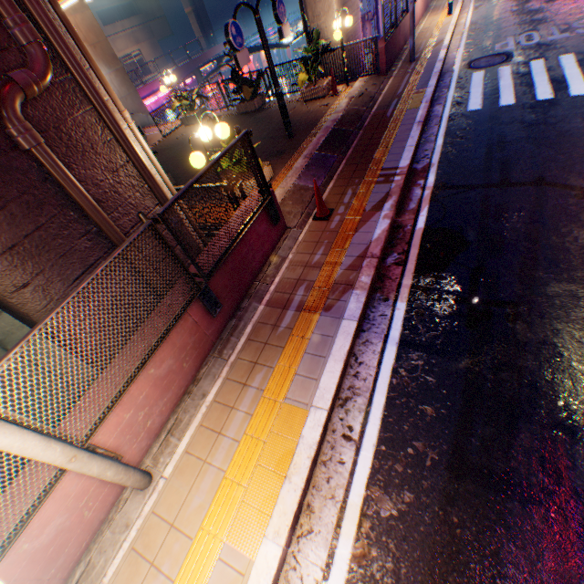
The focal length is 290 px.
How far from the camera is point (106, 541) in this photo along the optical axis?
329 cm

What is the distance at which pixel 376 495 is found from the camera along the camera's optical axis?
10.1 feet

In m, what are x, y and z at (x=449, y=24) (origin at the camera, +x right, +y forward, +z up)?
(7.80, 14.47, 13.27)

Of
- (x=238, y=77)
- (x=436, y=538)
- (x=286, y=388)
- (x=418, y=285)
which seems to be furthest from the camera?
(x=238, y=77)

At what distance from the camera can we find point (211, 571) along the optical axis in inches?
113

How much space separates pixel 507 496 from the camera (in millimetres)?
2781

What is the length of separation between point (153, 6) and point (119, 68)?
41939mm

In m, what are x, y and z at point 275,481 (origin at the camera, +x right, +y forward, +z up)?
(-0.19, 3.24, -2.10)

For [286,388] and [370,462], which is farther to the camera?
[286,388]

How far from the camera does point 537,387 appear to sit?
3.30m

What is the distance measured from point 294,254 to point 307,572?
4.60 meters

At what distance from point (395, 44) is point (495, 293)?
13.4 m

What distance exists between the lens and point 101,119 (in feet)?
13.5

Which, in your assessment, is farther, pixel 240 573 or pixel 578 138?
pixel 578 138

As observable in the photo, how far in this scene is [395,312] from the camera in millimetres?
4504

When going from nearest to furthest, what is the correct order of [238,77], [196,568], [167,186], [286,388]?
[196,568] < [286,388] < [167,186] < [238,77]

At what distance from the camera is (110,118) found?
4082mm

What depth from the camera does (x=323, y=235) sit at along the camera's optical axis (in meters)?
5.96

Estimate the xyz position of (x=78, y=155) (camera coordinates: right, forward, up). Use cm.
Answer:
(-298, 407, 190)

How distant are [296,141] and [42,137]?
7138 millimetres

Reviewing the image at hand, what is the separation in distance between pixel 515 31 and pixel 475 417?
15.9 m

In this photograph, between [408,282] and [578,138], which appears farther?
[578,138]

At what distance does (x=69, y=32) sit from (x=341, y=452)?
6.80 m
